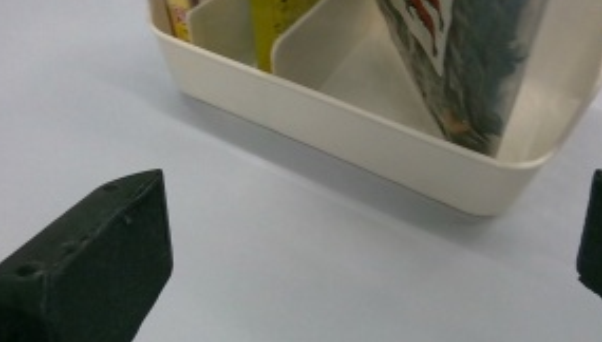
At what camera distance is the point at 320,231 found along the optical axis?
226mm

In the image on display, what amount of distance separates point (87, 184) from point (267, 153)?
0.095 m

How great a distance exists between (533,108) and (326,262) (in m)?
0.168

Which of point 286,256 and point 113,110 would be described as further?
point 113,110

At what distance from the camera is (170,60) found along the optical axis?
265 millimetres

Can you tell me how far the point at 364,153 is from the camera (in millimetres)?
232

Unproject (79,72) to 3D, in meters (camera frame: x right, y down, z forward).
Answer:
(-0.145, -0.065, 0.310)

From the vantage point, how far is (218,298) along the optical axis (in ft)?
0.671

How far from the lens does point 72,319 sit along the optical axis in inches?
2.54

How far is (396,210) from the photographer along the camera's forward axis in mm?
233

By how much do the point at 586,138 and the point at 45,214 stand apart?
304 millimetres

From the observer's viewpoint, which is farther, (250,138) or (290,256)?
(250,138)

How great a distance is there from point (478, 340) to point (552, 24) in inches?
7.67

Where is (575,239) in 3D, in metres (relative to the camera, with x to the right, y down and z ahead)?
(0.137, 0.034, 0.220)

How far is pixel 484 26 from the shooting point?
15.2 cm

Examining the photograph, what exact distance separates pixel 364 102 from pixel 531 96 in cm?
10.8

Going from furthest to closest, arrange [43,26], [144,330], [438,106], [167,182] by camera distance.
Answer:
[43,26]
[167,182]
[438,106]
[144,330]

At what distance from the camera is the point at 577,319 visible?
0.194m

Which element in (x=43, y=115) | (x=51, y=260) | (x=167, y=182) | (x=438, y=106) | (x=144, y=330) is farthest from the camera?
(x=43, y=115)

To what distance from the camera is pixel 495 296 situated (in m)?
0.202

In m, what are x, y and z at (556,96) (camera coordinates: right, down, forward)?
(0.147, -0.043, 0.252)

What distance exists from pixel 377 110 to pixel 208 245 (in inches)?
5.13

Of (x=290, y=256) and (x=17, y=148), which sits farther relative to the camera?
(x=17, y=148)
